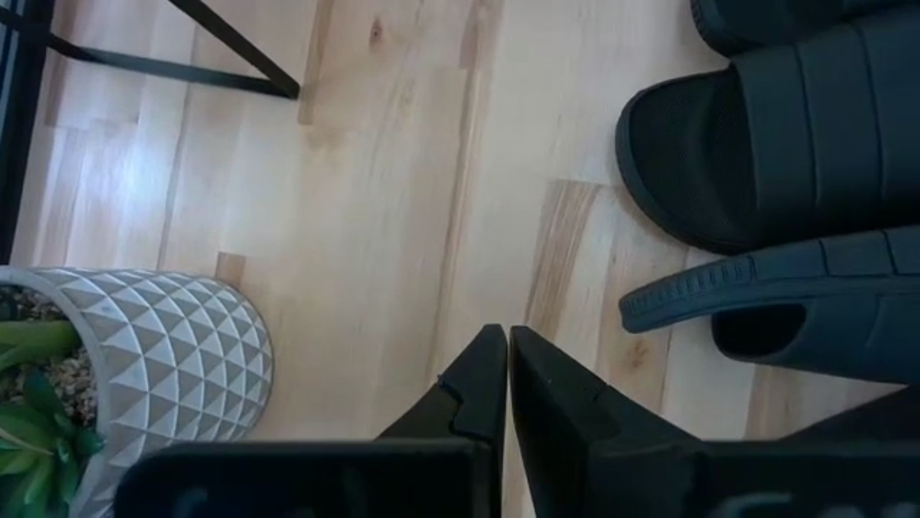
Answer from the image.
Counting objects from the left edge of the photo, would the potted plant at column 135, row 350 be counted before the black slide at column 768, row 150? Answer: yes
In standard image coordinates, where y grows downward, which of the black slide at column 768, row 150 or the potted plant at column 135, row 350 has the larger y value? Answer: the potted plant
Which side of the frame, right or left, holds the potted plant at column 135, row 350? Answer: left
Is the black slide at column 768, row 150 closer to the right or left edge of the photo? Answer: right
